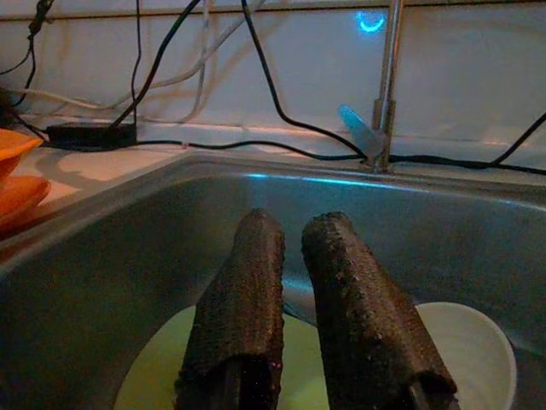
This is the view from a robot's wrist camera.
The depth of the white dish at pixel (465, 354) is 0.27 m.
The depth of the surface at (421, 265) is 0.41 m.
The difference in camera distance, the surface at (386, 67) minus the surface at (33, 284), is 0.15 m.
